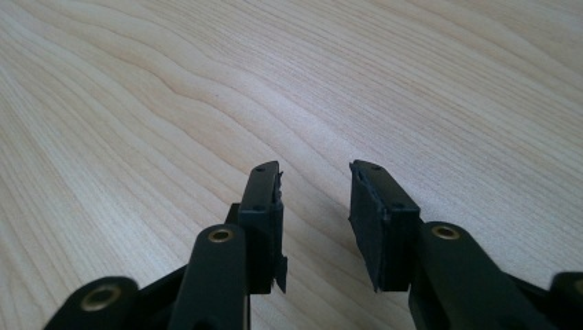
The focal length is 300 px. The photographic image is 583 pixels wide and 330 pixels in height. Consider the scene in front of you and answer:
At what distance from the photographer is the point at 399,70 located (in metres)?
0.146

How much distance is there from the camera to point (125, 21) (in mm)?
189

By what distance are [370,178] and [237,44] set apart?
0.121 metres

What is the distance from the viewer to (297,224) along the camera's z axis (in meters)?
0.122

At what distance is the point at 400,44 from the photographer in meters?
0.152

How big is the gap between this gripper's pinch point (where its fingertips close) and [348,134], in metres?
0.036

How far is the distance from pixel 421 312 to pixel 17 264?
16.4 cm

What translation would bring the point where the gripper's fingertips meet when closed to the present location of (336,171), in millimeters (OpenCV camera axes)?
(11, -4, 17)

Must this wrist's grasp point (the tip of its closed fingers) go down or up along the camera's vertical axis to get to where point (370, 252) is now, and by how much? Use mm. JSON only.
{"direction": "down", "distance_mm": 17}

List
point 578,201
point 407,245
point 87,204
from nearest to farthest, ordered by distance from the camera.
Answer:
point 407,245 < point 578,201 < point 87,204

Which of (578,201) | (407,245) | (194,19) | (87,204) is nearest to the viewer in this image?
(407,245)

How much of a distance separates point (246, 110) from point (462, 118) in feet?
0.326

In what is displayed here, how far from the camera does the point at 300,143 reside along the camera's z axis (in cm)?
13.7

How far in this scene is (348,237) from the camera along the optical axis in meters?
0.117

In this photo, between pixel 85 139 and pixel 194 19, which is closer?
pixel 85 139

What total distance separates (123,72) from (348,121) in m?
0.132

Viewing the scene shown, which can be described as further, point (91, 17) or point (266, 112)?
point (91, 17)

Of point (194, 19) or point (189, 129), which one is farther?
point (194, 19)

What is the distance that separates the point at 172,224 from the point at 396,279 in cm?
9.5

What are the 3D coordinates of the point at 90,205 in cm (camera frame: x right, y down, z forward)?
(-9.4, 1.9, 13.8)

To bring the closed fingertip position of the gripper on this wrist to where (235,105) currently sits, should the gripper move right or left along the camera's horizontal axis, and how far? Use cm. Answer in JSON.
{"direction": "left", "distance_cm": 3.7}

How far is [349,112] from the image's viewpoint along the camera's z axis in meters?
0.140

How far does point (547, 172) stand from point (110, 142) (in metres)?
0.197

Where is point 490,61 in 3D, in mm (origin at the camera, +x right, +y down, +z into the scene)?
(95, -49, 141)

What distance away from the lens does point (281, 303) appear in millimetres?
111

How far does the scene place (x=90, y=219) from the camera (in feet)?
0.444

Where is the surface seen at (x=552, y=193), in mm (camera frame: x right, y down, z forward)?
(100, 11, 114)
